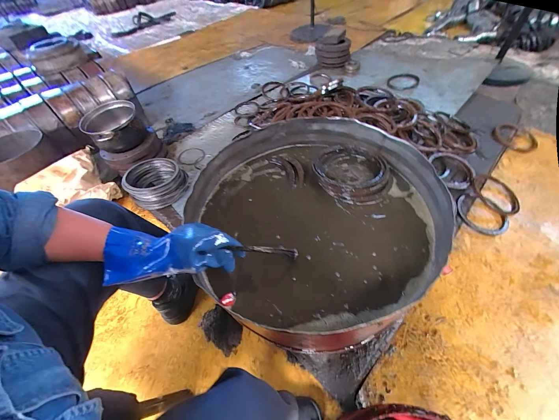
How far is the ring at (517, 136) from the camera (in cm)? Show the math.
Opposite edges: (492, 129), (537, 147)
Physical size: about 27.9 cm
Size in pixels = sqrt((537 - 492)^2 + (147 - 129)^2) = 48 px
Focal length: about 240 px
Distance from the camera = focal length * physical size / size in pixels = 240 * 27.9 / 48 = 139.5 cm
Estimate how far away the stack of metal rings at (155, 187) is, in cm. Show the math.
Opposite edges: (121, 183), (189, 183)
Physical size: about 29.9 cm
Size in pixels = 189 - 121 = 68 px
Distance from the camera = focal length * physical size / size in pixels = 240 * 29.9 / 68 = 105.5 cm
